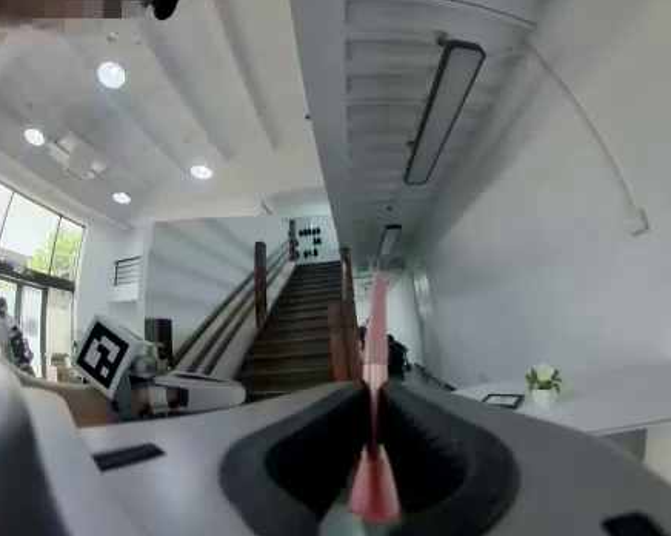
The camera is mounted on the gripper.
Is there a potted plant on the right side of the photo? Yes, in a white pot.
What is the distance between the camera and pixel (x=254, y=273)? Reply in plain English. The depth is 3.5 metres.
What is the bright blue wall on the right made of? The wall is white, not blue; its material isn't clear.
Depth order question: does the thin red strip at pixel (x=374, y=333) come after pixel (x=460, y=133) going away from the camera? no
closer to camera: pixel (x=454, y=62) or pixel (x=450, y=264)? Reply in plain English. That's pixel (x=454, y=62).
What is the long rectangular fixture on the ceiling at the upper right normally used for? It is normally used to light the room.
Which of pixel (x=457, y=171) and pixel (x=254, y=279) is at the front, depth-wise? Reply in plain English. Pixel (x=457, y=171) is the nearer one.
